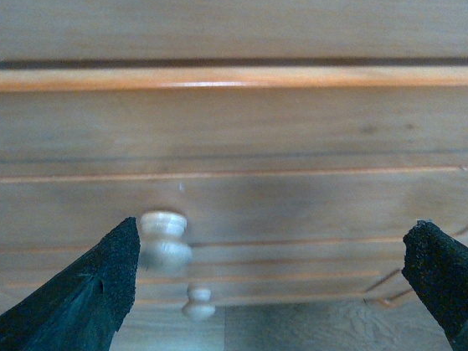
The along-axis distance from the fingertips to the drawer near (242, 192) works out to 2 cm.
